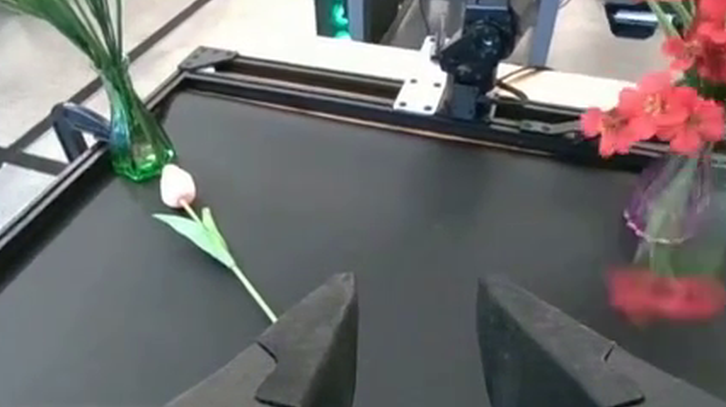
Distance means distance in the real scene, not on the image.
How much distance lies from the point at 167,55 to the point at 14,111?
0.68 meters

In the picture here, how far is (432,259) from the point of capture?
0.50 meters

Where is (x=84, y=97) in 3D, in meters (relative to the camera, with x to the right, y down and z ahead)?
(-1.175, -0.446, 2.346)

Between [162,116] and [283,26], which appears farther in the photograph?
[283,26]

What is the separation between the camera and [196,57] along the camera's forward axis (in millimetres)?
754

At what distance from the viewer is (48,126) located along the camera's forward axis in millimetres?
2192

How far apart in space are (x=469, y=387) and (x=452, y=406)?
2.0 centimetres

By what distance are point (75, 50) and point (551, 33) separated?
7.221 feet

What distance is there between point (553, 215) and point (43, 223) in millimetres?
500

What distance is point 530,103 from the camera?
0.65 meters

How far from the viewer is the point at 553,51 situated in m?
2.50

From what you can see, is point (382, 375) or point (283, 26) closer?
point (382, 375)

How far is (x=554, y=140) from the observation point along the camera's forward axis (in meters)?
0.60

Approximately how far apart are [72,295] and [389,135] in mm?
362

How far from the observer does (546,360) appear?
0.237 ft

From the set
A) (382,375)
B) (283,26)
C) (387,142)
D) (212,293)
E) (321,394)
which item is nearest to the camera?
(321,394)

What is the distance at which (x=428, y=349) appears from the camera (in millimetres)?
436

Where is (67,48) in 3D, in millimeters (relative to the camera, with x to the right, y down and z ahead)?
(-1422, -746, 2674)

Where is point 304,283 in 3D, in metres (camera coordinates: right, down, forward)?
(-0.051, 0.070, 0.487)

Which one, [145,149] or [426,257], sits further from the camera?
[145,149]

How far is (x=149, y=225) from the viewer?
544mm

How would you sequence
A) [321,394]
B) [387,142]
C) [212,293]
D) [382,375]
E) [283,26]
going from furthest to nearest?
[283,26], [387,142], [212,293], [382,375], [321,394]

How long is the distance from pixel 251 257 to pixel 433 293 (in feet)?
0.56
